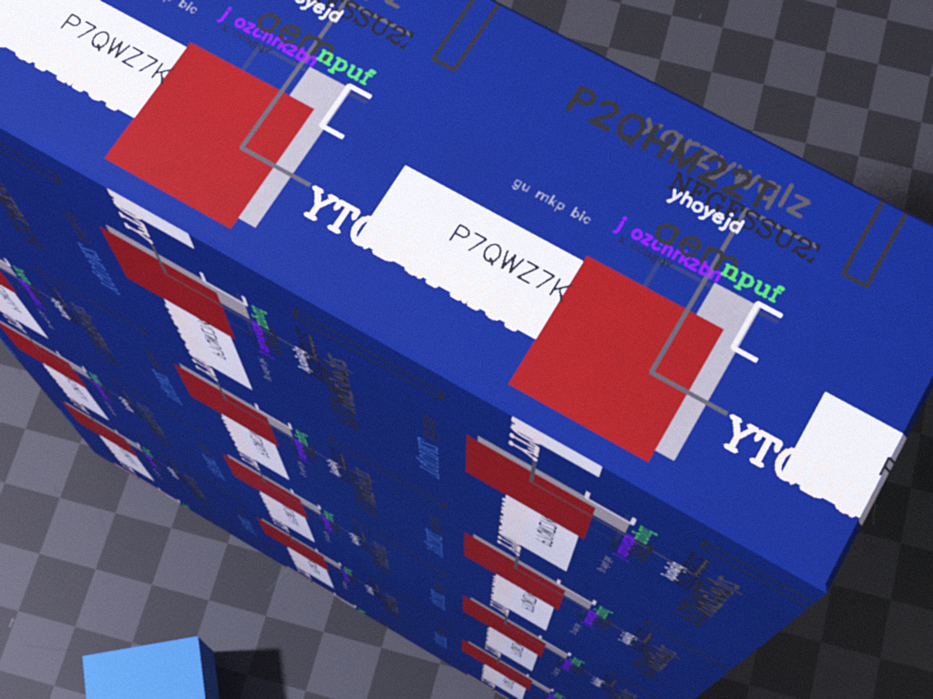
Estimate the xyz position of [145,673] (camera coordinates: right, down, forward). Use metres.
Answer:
(-0.092, 0.093, 0.441)

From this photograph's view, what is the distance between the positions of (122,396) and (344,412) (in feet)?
0.413

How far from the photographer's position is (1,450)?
1.619ft

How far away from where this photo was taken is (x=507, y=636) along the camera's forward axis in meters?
0.363

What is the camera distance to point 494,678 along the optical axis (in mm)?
442

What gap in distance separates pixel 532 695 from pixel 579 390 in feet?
0.800

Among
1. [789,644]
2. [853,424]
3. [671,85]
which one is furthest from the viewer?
[671,85]

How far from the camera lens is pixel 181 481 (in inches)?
17.23

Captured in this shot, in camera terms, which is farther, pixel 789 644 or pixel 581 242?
pixel 789 644

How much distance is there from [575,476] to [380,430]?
49 millimetres

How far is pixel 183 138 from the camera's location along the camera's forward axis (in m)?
0.216

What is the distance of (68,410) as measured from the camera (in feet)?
1.439

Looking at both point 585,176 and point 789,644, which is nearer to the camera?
point 585,176

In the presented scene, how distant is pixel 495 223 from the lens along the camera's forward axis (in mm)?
212

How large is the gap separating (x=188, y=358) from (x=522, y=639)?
11.6cm

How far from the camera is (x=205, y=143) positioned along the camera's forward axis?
215mm

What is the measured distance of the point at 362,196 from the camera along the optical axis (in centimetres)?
21.3

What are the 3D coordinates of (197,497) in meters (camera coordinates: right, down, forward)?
(-0.079, 0.043, 0.451)

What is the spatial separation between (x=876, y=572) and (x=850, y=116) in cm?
16.0

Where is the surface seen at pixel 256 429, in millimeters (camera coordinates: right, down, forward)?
(-42, 16, 308)

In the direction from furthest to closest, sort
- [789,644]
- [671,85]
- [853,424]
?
[671,85] → [789,644] → [853,424]

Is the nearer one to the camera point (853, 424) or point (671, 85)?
point (853, 424)

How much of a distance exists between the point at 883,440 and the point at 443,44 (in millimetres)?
83
